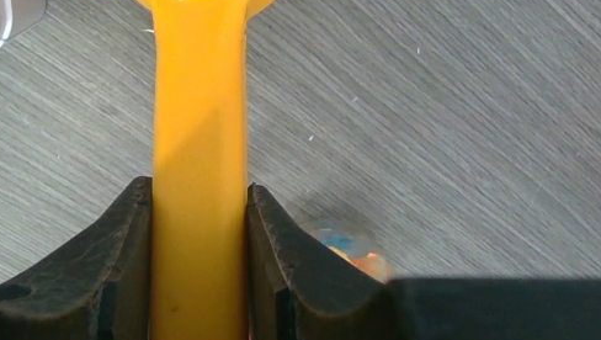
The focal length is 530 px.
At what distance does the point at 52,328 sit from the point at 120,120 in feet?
0.671

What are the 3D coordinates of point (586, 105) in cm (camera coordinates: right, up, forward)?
(13.8, 3.3, 28.5)

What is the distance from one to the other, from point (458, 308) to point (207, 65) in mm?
93

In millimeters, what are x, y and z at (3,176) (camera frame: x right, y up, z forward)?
(-141, -4, 234)

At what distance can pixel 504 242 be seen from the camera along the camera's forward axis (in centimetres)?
30.9

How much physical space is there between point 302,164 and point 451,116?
0.075 meters

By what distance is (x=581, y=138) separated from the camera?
29.2 cm

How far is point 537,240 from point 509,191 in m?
0.037

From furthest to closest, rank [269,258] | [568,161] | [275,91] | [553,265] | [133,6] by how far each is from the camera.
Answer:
[553,265] > [568,161] > [275,91] > [133,6] > [269,258]

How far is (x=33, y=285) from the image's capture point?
71mm

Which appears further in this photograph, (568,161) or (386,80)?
(568,161)

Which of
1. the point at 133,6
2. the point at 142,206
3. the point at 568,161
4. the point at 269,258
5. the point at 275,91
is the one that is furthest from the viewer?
the point at 568,161

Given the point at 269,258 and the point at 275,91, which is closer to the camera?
the point at 269,258

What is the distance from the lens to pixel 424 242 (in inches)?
11.76

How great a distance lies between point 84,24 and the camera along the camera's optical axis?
0.705 ft

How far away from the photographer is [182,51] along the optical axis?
116mm

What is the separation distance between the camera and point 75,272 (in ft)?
0.260

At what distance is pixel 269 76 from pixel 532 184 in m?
0.151

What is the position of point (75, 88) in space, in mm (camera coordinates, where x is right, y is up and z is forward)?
(-101, 36, 225)

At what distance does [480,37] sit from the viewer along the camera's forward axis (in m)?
0.258

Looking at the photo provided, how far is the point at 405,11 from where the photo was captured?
24.5 centimetres

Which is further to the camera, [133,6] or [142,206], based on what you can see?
[133,6]

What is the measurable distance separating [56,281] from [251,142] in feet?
0.602
